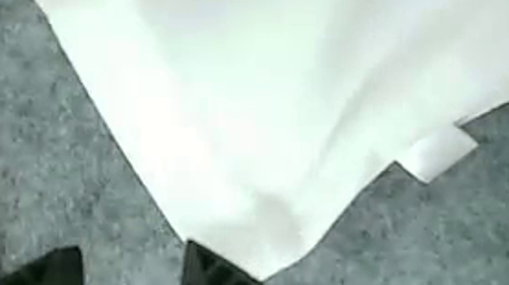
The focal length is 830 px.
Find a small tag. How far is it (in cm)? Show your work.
Position in the image: (441, 149)
Endpoints: (410, 171), (463, 132)
Apparent size = √((463 - 410)² + (171 - 132)²) = 66 px
Physical size ≈ 1.5 cm
Depth = focal length × physical size / apparent size = 830 × 1.5 / 66 = 18.9 cm
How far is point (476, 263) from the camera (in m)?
0.201
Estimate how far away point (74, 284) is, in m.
0.128
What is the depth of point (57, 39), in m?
0.181
